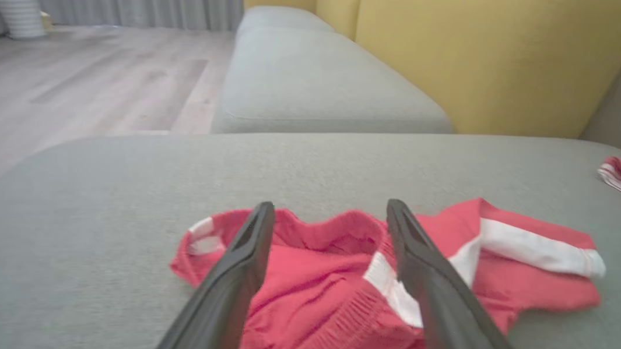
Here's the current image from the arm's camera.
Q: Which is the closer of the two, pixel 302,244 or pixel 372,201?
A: pixel 302,244
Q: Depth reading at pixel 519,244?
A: around 224 mm
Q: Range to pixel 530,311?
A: around 203 mm
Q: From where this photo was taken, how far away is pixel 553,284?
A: around 205 mm
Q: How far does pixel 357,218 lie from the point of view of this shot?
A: around 214 mm
